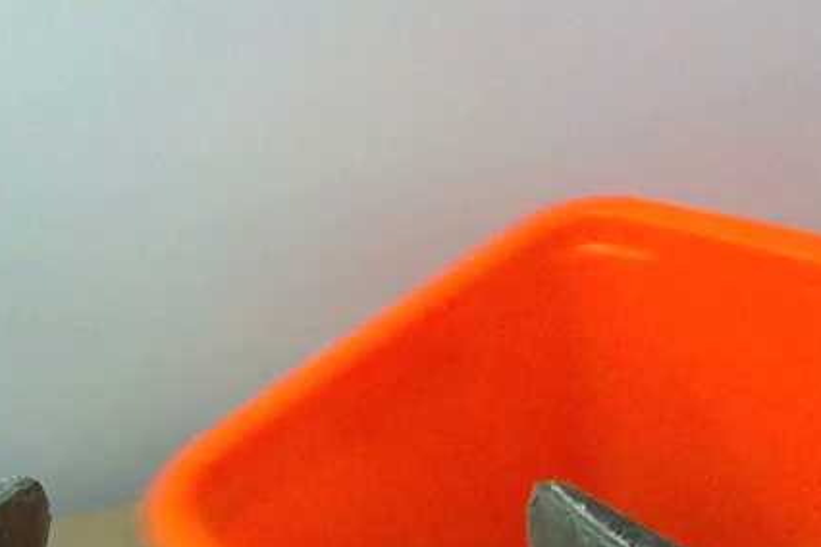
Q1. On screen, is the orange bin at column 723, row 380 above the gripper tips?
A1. Yes.

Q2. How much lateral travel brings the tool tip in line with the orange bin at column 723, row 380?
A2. Right 20.7 centimeters.

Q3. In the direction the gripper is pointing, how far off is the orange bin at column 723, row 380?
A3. Approx. 19.3 centimeters.

